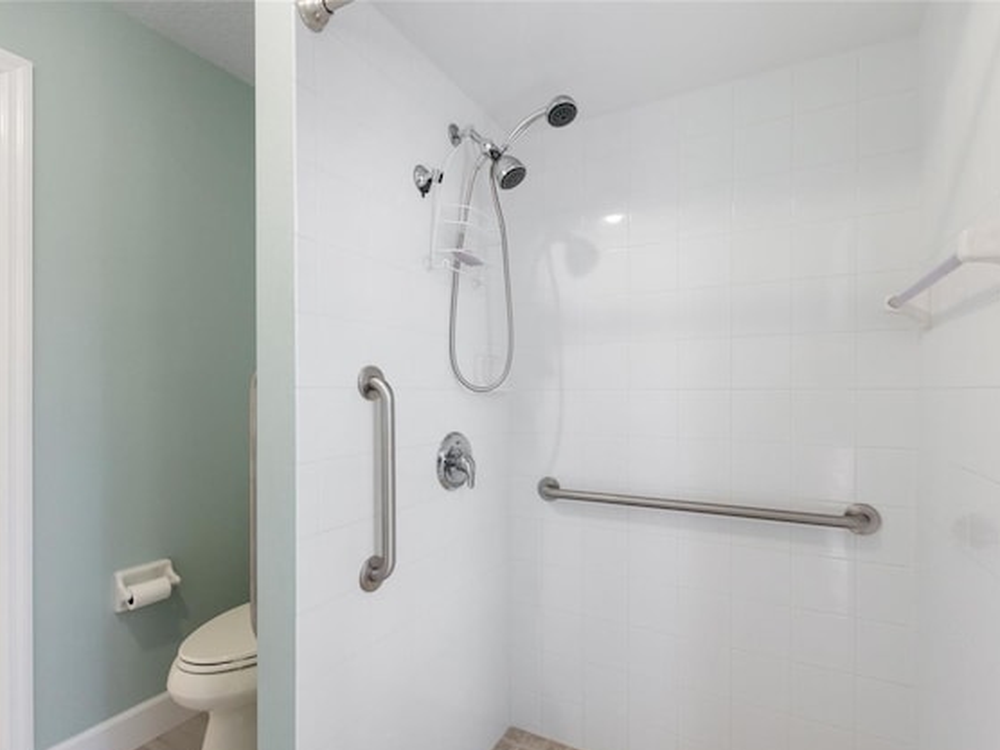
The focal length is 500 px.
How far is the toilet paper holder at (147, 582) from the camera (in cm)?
166.8
